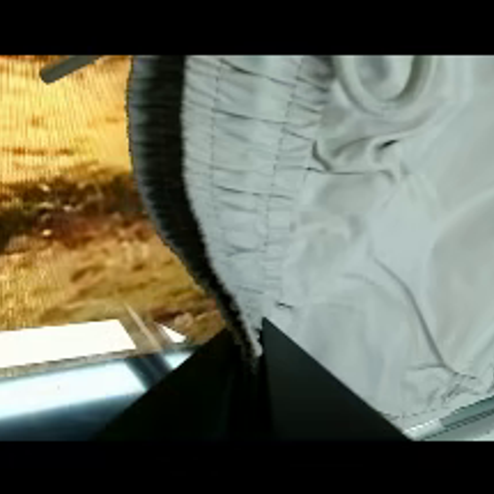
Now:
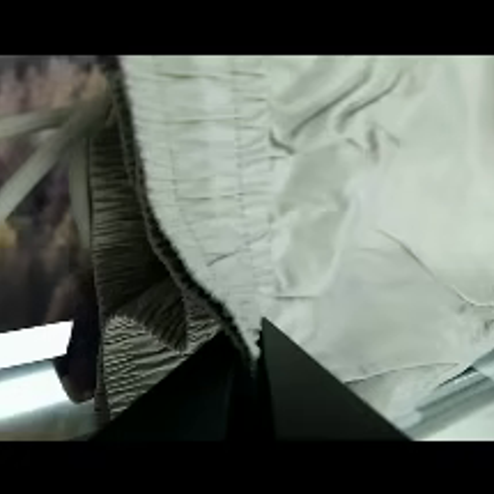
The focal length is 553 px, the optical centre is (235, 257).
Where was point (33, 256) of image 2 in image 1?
moved
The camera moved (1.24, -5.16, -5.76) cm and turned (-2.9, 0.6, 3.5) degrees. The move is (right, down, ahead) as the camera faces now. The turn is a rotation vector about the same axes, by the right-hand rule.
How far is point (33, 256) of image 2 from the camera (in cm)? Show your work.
Same point in image 1: it moved, so can't triangulate
Depth: about 19.8 cm
